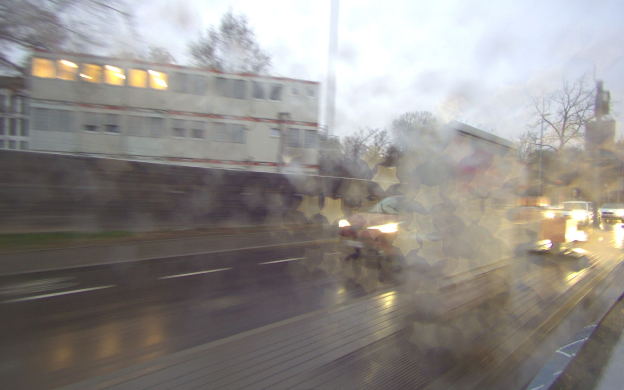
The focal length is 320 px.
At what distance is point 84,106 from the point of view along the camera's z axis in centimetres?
1888

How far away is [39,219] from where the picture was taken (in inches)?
322

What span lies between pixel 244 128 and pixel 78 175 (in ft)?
43.1

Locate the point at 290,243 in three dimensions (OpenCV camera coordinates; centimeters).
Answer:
(-51, 144, 920)

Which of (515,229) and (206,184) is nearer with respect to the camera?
(515,229)

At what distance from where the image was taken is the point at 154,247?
7839 millimetres

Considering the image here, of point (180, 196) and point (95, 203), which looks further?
point (180, 196)

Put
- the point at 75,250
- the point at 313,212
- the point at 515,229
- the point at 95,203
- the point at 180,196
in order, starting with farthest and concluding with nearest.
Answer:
1. the point at 313,212
2. the point at 180,196
3. the point at 95,203
4. the point at 75,250
5. the point at 515,229

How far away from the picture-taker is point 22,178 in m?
7.93

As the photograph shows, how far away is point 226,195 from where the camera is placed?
37.8ft

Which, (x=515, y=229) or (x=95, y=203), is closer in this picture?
(x=515, y=229)

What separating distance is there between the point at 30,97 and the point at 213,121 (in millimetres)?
9972

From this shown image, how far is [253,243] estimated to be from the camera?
870cm

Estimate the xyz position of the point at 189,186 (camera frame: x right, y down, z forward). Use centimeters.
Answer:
(-392, -15, 1070)

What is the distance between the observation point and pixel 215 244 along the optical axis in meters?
8.47

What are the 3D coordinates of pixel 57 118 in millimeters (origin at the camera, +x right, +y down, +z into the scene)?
(-14480, -4020, 18616)

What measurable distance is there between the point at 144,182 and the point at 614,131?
15.0 metres

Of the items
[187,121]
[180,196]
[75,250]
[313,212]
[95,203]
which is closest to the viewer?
[75,250]

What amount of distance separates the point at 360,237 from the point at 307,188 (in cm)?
717

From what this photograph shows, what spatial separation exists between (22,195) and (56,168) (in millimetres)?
930

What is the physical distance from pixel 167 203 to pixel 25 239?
3.51 m

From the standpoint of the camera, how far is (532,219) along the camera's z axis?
6.37 m

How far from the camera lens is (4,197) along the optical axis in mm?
7732
